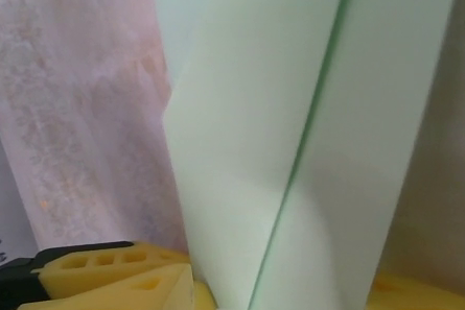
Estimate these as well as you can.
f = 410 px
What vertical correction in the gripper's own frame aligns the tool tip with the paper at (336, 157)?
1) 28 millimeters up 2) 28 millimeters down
1
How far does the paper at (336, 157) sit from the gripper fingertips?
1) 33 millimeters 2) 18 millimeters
1
